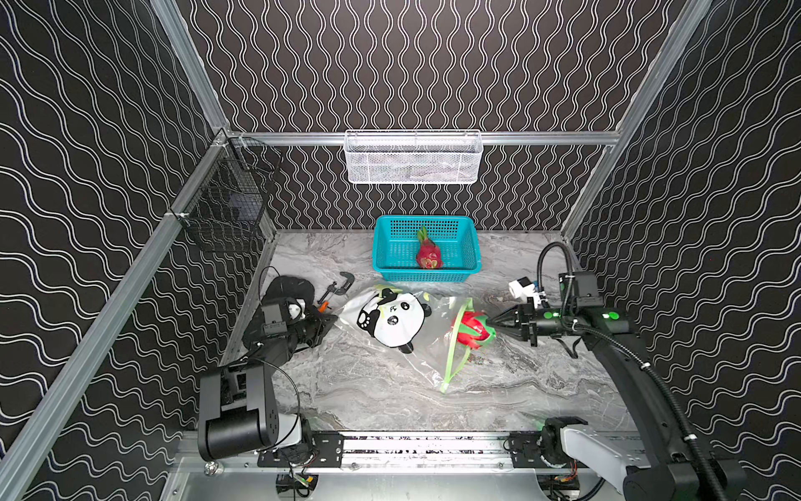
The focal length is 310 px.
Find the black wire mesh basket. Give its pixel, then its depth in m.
(226, 201), 0.967 m
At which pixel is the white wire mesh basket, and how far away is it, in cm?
(434, 156), 103.6 cm
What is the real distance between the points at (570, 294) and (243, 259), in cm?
100.6
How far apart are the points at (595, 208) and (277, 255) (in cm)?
116.3
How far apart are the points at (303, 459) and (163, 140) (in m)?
0.790
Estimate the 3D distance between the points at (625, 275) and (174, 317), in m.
1.233
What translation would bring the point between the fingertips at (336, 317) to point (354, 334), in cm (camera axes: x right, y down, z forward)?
5.4, 4.8, -1.0
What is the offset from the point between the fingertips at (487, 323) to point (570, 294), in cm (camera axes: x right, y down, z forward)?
14.2, -7.1, -8.0
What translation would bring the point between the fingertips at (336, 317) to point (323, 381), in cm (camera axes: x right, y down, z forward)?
-2.9, 17.3, -4.4
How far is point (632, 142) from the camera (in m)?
0.925
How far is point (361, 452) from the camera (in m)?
0.771
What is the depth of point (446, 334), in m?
0.747
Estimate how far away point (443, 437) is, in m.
0.793
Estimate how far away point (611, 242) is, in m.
0.999
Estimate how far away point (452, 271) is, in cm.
111.3
